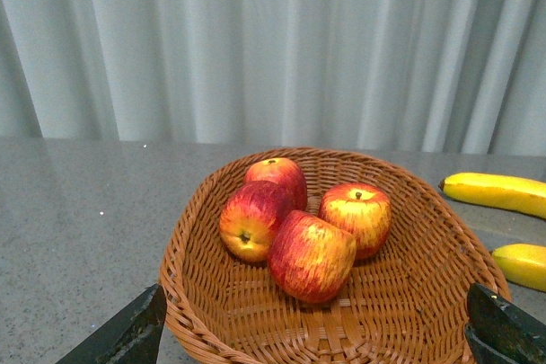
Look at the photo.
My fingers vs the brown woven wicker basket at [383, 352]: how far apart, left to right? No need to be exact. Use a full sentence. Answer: I need to move sideways to line up with the brown woven wicker basket at [383, 352], and the move is 6 cm to the right.
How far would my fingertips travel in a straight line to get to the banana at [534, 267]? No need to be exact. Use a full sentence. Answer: The banana at [534, 267] sits 31 cm from the gripper's fingertips.
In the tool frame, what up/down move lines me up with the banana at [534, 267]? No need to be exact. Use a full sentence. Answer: The TCP, moving up or down in the gripper's own frame to center on the banana at [534, 267], needs to go 13 cm down.
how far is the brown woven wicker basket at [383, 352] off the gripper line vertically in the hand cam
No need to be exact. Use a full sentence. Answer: The gripper's vertical error to the brown woven wicker basket at [383, 352], expressed in its own frame, is 14 cm down.
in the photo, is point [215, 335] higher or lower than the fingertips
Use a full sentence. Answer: In the photo, point [215, 335] appears lower than the fingertips.
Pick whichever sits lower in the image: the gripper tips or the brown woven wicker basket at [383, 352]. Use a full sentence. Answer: In the image, the brown woven wicker basket at [383, 352] appears lower than the gripper tips.
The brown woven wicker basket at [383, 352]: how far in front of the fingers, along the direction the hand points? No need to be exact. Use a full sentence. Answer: Along where the gripper points, the separation between its tips and the brown woven wicker basket at [383, 352] is 9 cm.
